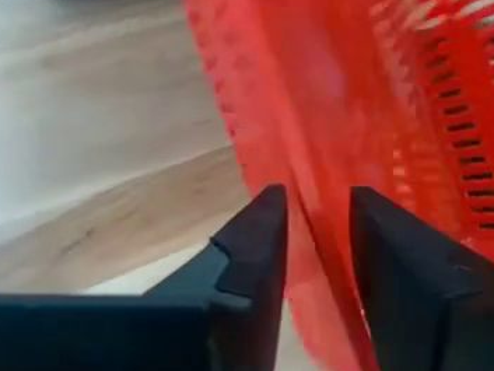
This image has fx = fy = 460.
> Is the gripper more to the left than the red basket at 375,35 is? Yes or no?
Yes
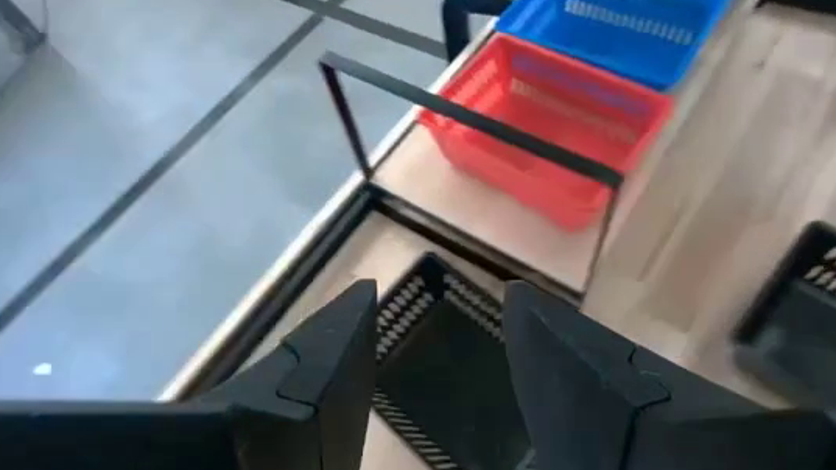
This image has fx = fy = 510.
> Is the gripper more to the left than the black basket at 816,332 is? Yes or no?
Yes
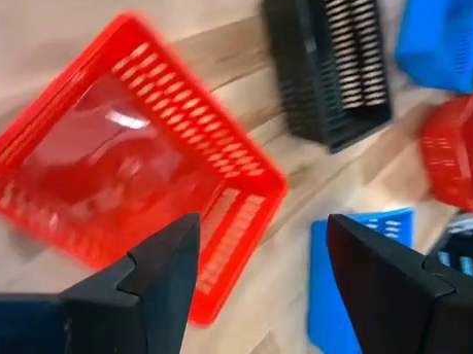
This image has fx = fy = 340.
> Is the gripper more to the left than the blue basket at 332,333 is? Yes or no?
Yes
